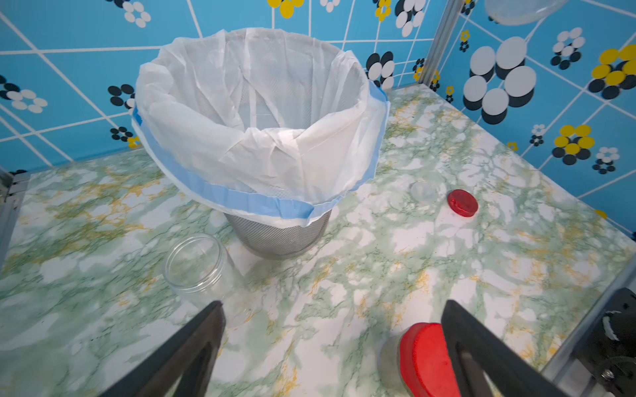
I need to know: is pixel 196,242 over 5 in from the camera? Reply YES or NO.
YES.
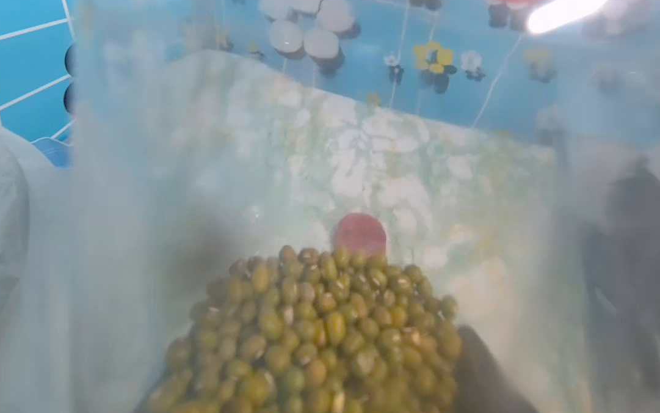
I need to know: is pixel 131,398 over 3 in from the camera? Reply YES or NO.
NO.
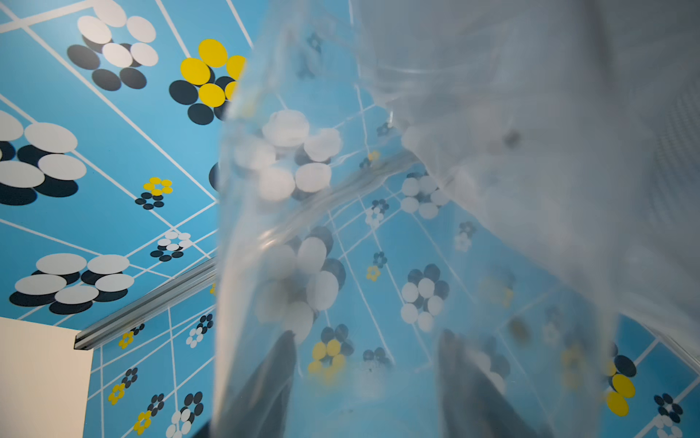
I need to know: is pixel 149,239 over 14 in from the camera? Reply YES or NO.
YES.
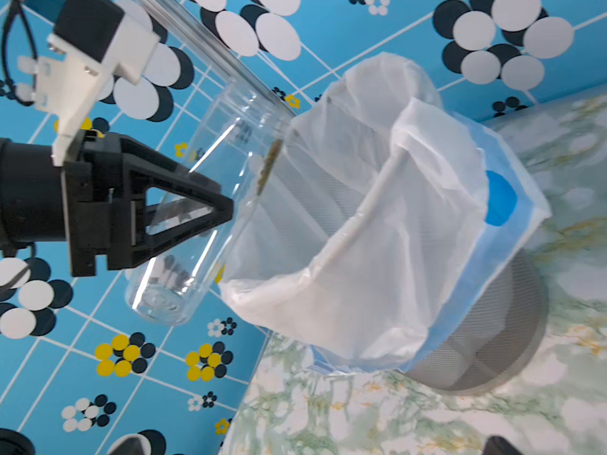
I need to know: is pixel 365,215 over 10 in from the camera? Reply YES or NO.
NO.
